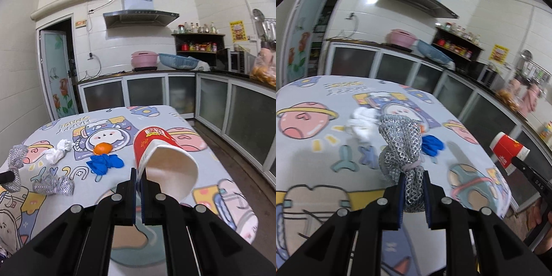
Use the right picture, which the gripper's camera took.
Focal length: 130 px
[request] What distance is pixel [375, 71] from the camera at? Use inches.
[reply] 47.1 inches.
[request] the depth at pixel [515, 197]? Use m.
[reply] 0.884 metres.
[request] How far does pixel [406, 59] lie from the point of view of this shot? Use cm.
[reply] 123.8 centimetres.
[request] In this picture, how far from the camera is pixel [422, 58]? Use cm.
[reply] 131.9 centimetres.
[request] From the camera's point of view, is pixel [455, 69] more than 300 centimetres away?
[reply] No.
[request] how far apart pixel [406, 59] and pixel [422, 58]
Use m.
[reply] 0.206 metres.
